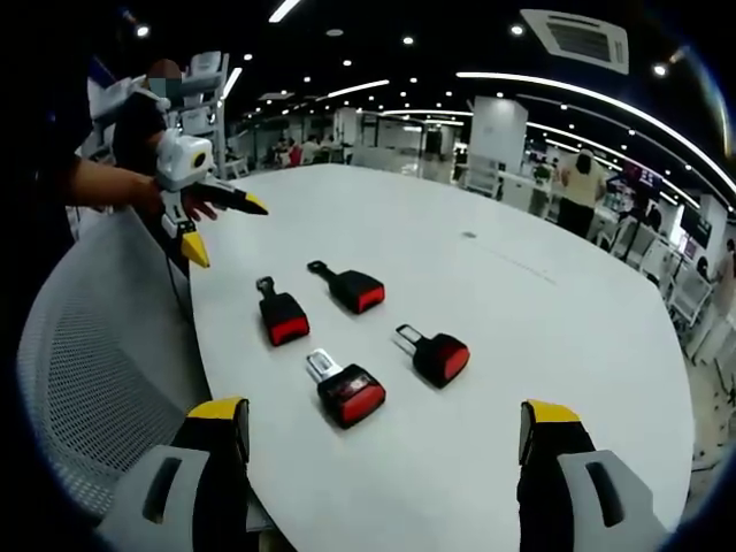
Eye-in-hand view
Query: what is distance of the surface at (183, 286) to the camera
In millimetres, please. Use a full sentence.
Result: Measured from the camera, the surface at (183, 286) is 341 millimetres away.
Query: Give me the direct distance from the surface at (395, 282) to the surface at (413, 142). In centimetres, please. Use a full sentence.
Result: The surface at (395, 282) and the surface at (413, 142) sit about 593 centimetres from each other.
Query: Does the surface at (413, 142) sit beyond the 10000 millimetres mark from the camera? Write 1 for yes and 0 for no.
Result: 0
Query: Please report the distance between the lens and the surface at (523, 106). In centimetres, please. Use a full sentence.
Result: The camera sees the surface at (523, 106) at a depth of 347 centimetres.
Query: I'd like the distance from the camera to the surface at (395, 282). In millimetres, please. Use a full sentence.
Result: The surface at (395, 282) is at a depth of 393 millimetres.
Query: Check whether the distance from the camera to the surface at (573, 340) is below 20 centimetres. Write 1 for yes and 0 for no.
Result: 0
